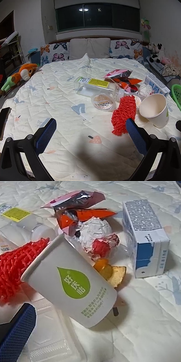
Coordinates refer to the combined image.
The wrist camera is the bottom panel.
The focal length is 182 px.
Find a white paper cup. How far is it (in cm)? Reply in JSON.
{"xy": [72, 285], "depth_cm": 15.3}
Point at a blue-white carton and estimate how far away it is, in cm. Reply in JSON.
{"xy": [147, 237], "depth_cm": 20.7}
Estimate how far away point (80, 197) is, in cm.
30.3
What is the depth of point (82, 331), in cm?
18.6
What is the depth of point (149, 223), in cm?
23.1
